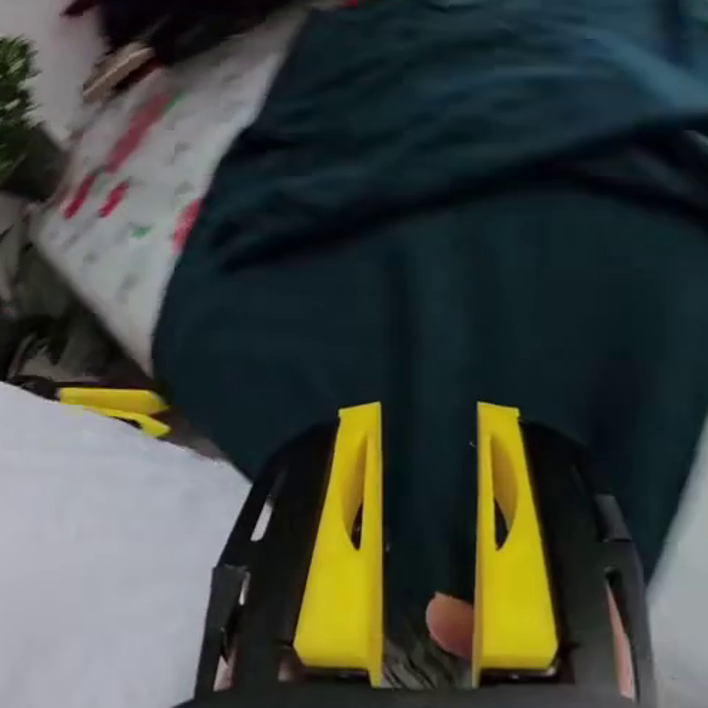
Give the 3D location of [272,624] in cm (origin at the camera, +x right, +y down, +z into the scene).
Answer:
(-1.6, 4.5, 5.9)

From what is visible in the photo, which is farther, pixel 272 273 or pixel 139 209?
pixel 139 209

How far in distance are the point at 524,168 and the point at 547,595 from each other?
0.240 metres

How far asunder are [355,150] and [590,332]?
217 mm

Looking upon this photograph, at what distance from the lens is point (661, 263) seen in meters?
0.171

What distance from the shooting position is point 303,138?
336mm

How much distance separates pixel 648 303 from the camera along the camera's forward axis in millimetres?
170

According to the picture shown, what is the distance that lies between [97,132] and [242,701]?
1148mm

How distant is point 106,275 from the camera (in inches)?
19.28

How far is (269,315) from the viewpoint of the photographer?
29.3 cm

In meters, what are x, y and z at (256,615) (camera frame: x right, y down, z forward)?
(-0.019, 0.045, 0.061)

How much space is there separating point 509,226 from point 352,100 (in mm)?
195

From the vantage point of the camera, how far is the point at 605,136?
190 millimetres

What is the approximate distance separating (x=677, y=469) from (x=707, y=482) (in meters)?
0.017

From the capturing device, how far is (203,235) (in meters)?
0.364

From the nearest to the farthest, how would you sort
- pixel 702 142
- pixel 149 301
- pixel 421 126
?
pixel 702 142 < pixel 421 126 < pixel 149 301

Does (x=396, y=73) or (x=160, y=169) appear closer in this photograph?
(x=396, y=73)

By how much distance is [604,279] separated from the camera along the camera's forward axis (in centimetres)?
18.6

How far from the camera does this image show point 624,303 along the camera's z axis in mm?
177

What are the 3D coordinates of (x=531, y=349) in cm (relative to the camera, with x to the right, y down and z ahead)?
(9.2, -0.4, 19.7)

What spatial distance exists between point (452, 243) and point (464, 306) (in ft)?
0.142

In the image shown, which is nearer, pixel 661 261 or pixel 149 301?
pixel 661 261

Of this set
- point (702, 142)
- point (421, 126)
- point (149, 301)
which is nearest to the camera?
point (702, 142)
